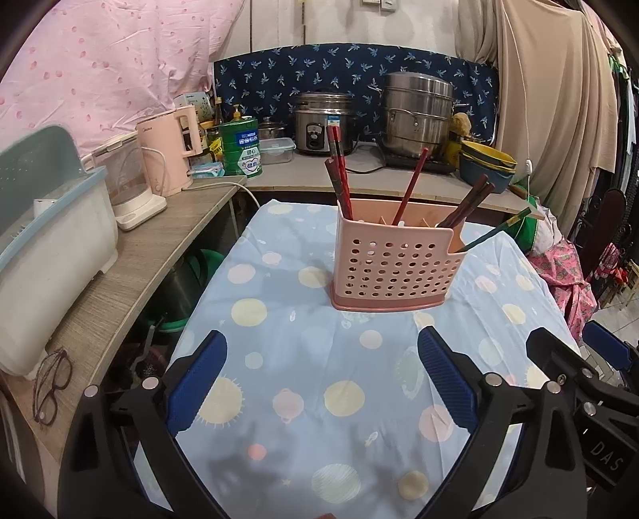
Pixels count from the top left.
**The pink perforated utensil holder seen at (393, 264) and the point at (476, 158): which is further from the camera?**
Looks like the point at (476, 158).

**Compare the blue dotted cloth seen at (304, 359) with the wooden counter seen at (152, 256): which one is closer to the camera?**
Going with the blue dotted cloth.

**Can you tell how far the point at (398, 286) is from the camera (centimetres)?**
It's about 31.9 cm away.

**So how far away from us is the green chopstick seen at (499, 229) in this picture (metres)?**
Somewhere near 0.253 m.

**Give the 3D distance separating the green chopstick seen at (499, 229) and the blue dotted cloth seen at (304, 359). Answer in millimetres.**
My estimate is 299 mm.

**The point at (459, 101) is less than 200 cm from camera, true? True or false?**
true

